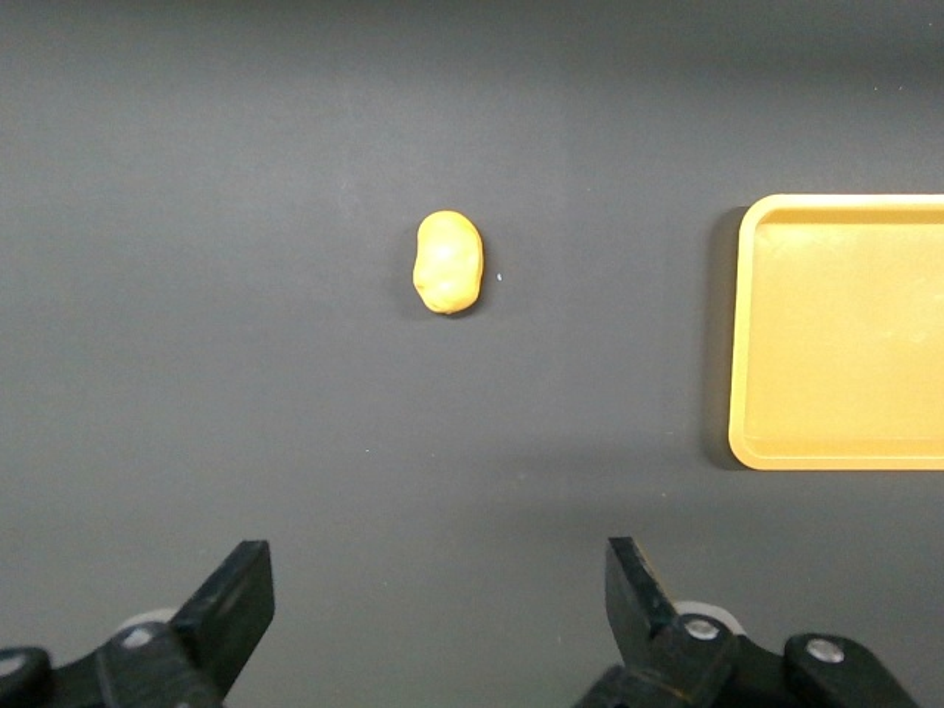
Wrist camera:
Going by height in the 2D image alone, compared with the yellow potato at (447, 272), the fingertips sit lower.
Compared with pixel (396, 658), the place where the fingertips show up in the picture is higher.
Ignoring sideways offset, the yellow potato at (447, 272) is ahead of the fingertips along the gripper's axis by 35.9 cm.
